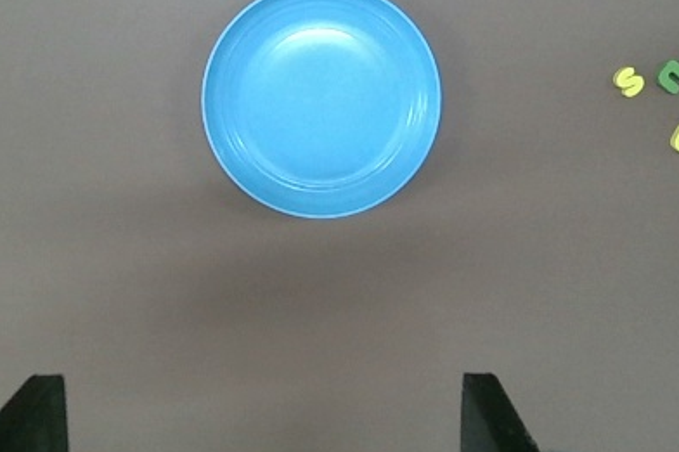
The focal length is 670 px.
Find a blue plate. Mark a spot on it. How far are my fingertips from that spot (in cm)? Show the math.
Where the fingertips would meet: pixel (266, 389), depth ≈ 16.4 cm
Blue plate: pixel (321, 80), depth ≈ 56.9 cm
Ahead = object depth - fingertip depth = 56.9 - 16.4 = 40.5 cm
Right of the fingertips ≈ 2.1 cm
Down from the fingertips ≈ -10.9 cm
Straight-line distance = √(ahead² + right² + down²) = √(40.5² + 2.1² + (-10.9)²) = 42.0 cm
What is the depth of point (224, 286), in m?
0.604
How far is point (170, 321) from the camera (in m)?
0.608
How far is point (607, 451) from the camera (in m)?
0.643
